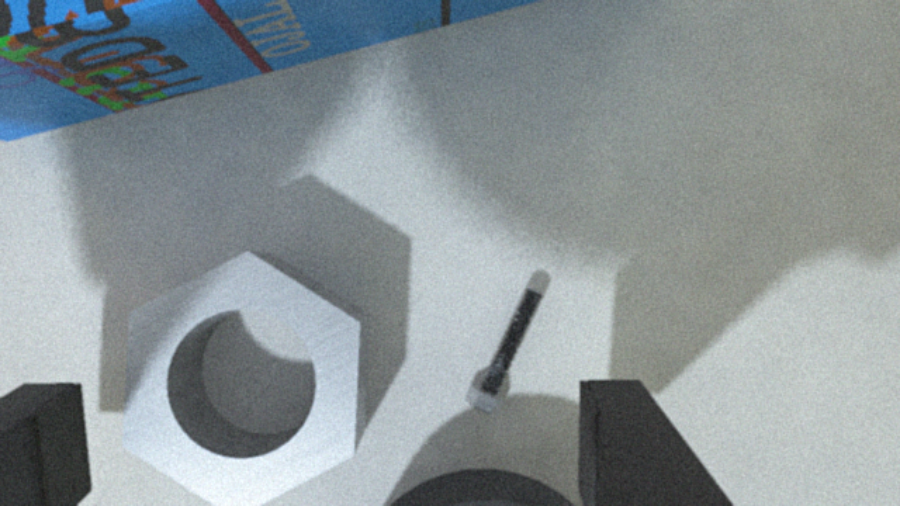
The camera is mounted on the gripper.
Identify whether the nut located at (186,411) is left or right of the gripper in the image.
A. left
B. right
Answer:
A
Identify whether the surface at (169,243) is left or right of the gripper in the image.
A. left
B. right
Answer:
A
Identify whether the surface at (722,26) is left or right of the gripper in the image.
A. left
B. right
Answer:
B
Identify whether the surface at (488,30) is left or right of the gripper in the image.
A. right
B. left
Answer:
A
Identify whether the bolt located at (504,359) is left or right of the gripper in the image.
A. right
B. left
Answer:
A
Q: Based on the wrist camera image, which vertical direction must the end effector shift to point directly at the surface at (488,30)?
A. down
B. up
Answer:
B
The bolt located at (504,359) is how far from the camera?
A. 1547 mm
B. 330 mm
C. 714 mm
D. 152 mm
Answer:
D
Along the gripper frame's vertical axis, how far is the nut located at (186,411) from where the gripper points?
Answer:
up: 2 mm
